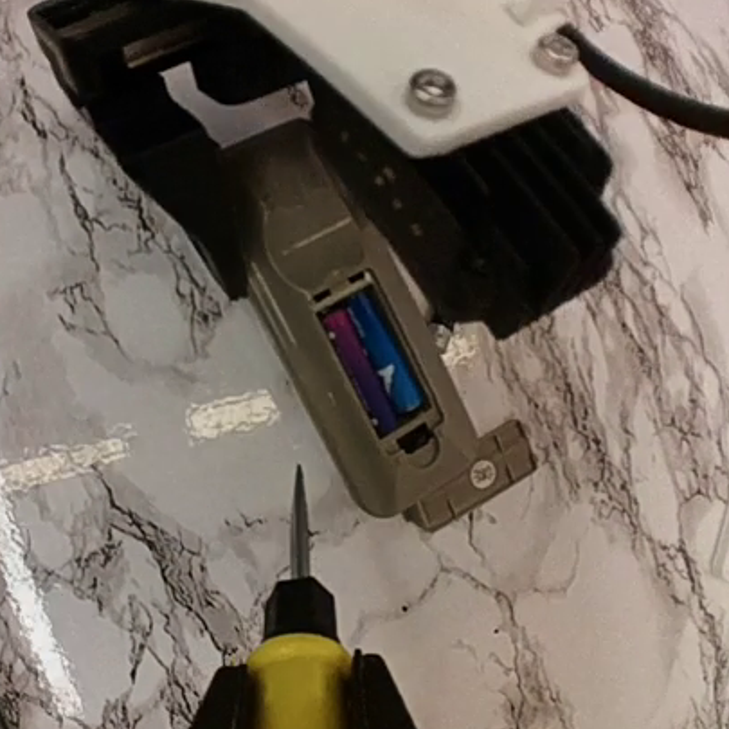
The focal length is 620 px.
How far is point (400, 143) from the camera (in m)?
0.079
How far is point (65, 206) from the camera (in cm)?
21.2
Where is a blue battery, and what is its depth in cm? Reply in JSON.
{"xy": [384, 350], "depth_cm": 19.4}
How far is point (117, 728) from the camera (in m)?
0.203
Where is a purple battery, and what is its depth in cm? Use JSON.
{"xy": [339, 324], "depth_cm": 19.0}
